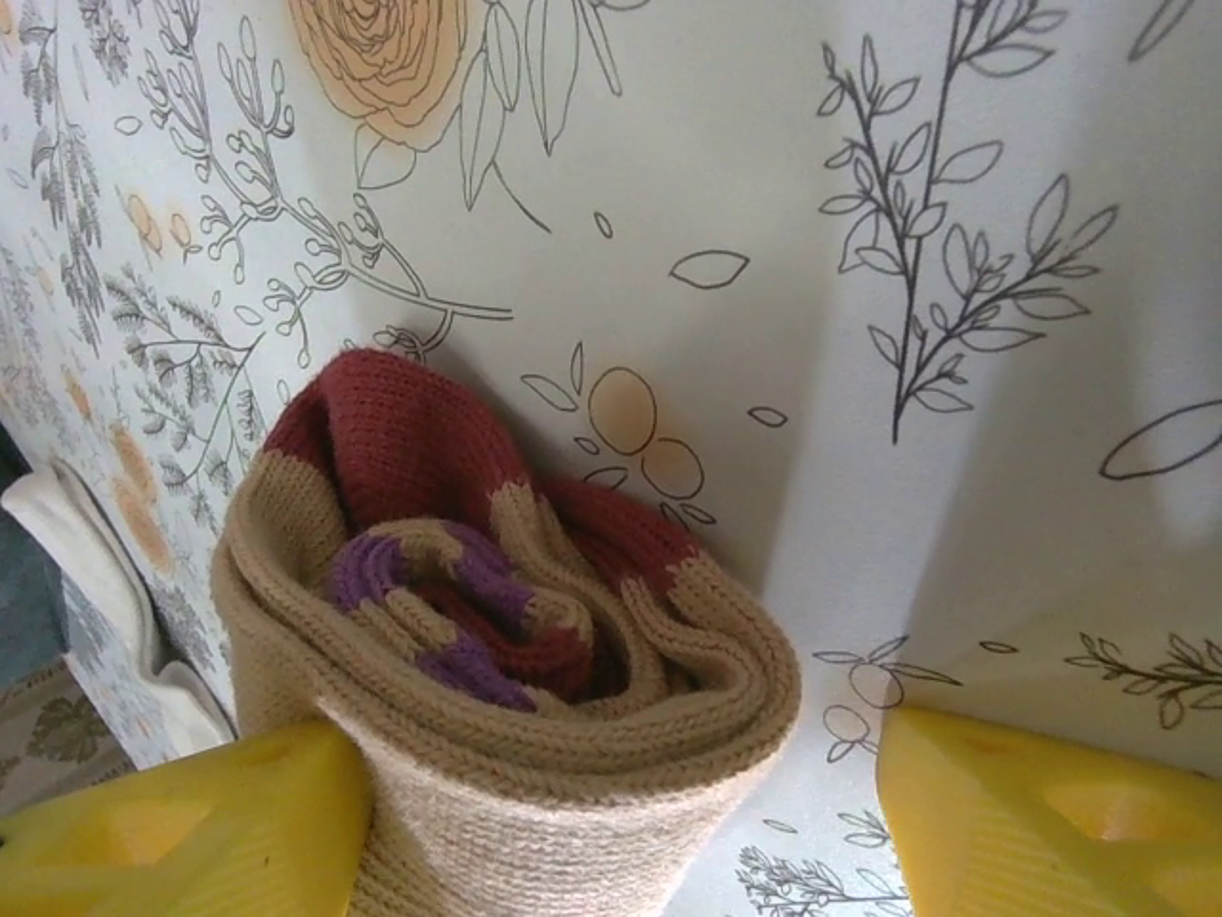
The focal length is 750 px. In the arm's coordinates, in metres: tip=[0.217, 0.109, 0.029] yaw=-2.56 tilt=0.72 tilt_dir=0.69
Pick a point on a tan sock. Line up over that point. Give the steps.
Tan sock: pixel (518, 669)
Where the gripper would land: (626, 742)
Offset right in the picture ≈ -0.010 m
Offset up in the picture ≈ 0.012 m
Picture right, in the arm's axes = (cos(yaw), sin(yaw)) = (cos(-2.56), sin(-2.56)) = (-0.836, -0.549)
Picture up, in the arm's axes = (-sin(yaw), cos(yaw)) = (0.549, -0.836)
Move = offset right × picture right + offset up × picture up = -0.010 × (-0.836, -0.549) + 0.012 × (0.549, -0.836) = (0.015, -0.005) m
Goal = tip + move = (0.217, 0.109) + (0.015, -0.005) = (0.232, 0.104) m
Length of the move = √(0.015² + (-0.005)²) = 0.016 m
Already lined up (within 0.02 m)? 0.016 < 0.02, so yes
